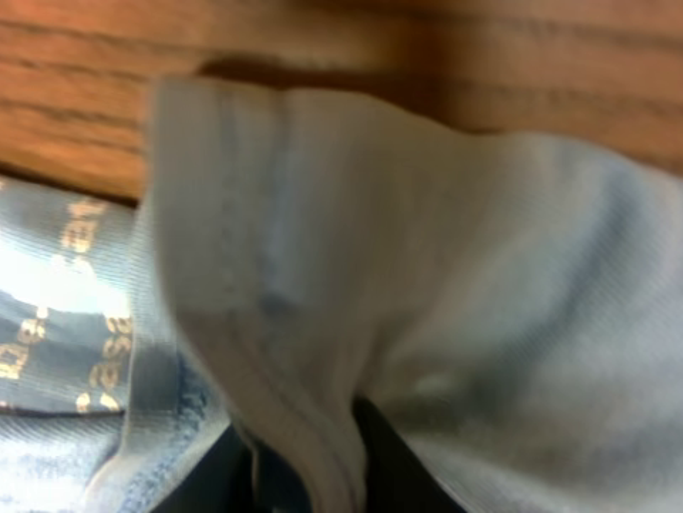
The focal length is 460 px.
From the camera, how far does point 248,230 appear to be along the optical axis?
8.3cm

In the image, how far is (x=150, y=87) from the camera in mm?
80

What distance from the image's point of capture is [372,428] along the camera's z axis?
7.7 centimetres

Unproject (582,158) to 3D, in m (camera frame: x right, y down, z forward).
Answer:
(0.040, -0.016, 0.080)

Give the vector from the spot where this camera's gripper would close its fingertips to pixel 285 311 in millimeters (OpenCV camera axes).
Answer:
(-3, -24, -10)

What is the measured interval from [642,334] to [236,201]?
76 mm

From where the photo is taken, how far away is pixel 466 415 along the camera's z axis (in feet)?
0.299

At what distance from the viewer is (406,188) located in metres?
0.082

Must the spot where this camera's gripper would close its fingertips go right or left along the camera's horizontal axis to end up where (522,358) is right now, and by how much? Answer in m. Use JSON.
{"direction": "right", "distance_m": 0.040}

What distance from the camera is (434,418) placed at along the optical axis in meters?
0.091

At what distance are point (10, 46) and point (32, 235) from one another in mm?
35

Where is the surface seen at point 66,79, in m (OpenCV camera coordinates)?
(-0.051, -0.033, 0.081)

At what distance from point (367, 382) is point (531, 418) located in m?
0.032

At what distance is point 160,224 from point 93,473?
0.056 metres

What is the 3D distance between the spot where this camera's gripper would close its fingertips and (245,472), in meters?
0.030

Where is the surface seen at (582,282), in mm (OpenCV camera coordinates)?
(42, 5, 83)

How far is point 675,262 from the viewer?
0.082 metres

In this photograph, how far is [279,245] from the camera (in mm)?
82

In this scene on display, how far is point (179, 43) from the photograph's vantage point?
0.077m

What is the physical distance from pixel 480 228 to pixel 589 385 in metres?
0.036

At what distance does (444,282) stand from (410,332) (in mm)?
11
